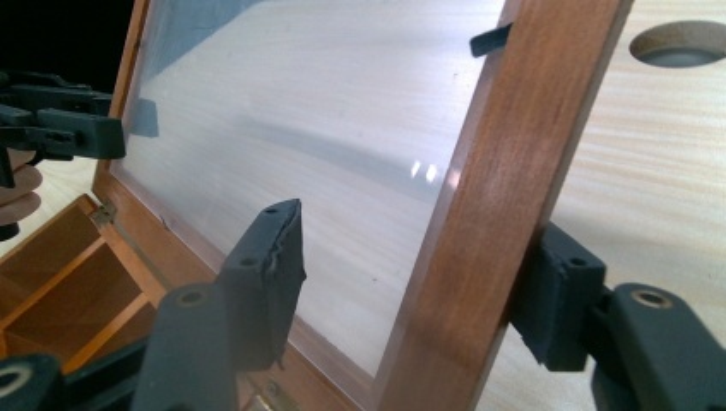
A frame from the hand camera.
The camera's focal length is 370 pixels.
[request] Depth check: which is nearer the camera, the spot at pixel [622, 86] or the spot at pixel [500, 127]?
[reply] Closer: the spot at pixel [500, 127]
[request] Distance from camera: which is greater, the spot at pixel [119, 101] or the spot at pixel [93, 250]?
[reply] The spot at pixel [119, 101] is further away.
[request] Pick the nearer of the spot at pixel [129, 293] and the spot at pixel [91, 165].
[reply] Looks like the spot at pixel [129, 293].
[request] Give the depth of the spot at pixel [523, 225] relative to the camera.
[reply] Roughly 63 mm.
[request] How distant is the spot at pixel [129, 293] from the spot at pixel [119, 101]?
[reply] About 119 mm apart.
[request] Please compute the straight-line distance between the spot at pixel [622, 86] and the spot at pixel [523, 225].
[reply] About 205 mm.
